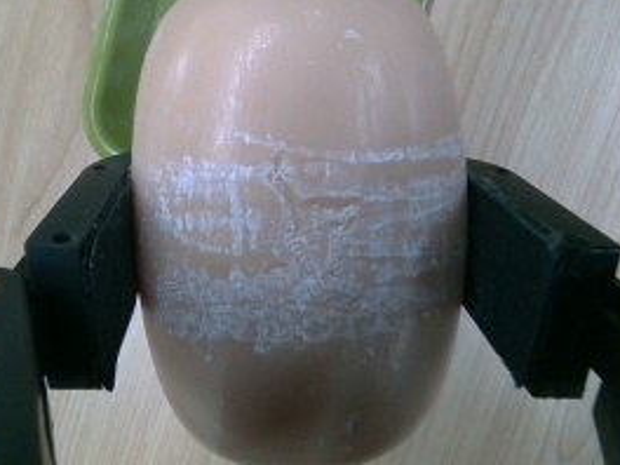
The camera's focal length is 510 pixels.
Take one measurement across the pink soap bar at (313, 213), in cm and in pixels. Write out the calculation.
True span ≈ 4.9 cm
Opposite edges: (135, 213), (463, 213)
Span in pixels = 463 - 135 = 328 px
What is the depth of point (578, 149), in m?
0.174
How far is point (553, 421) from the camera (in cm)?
18.5
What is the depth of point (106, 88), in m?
0.160
